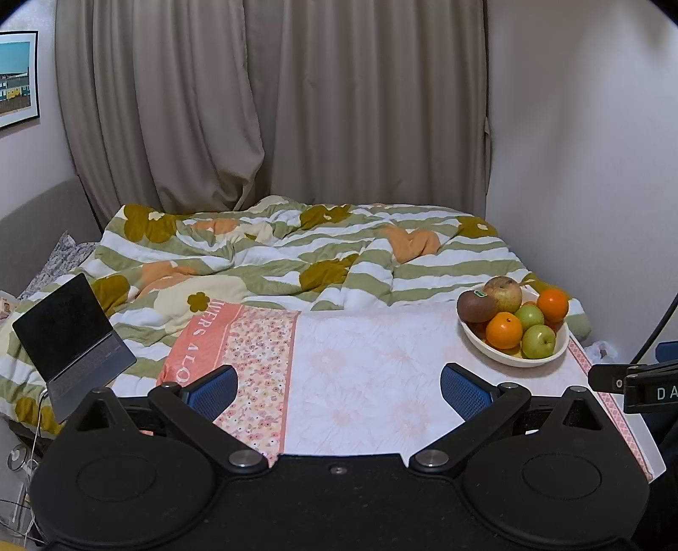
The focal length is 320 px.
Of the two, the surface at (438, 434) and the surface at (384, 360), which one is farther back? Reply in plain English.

The surface at (384, 360), it's more distant.

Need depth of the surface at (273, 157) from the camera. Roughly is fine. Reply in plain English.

I'd estimate 138 cm.

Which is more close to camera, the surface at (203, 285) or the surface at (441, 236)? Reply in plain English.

Should be the surface at (203, 285).

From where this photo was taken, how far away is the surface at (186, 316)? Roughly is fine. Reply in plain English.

It's roughly 80 cm from the lens.

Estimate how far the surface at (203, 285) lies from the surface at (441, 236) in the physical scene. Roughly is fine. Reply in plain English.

84 cm

